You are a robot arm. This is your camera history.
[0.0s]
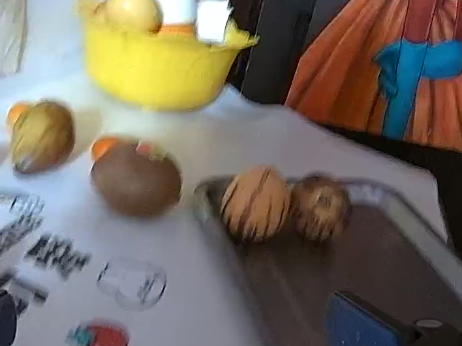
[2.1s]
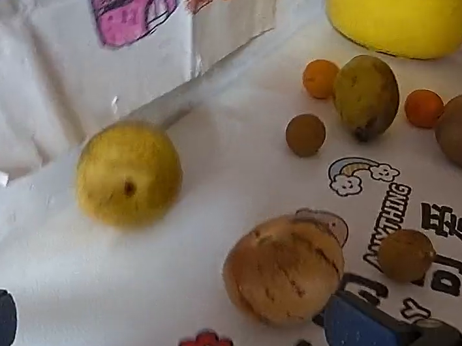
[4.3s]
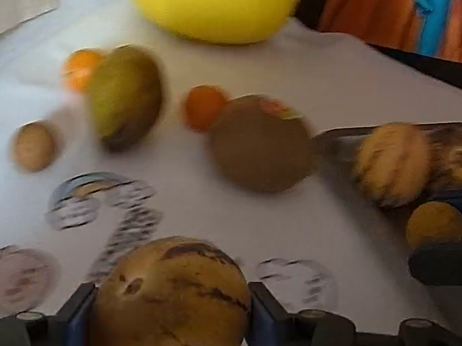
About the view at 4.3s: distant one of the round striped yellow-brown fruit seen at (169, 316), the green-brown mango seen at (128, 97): the green-brown mango
